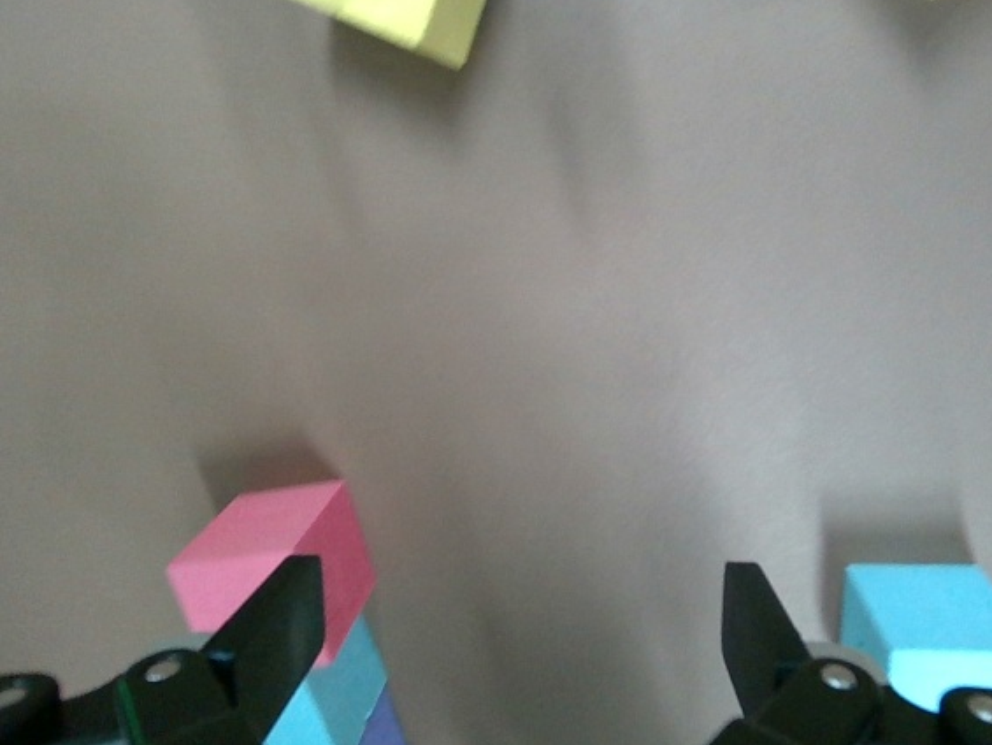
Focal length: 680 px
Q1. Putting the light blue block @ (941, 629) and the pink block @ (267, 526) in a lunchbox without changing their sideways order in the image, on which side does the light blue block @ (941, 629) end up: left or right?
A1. right

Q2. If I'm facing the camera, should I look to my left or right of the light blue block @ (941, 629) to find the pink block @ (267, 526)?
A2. right

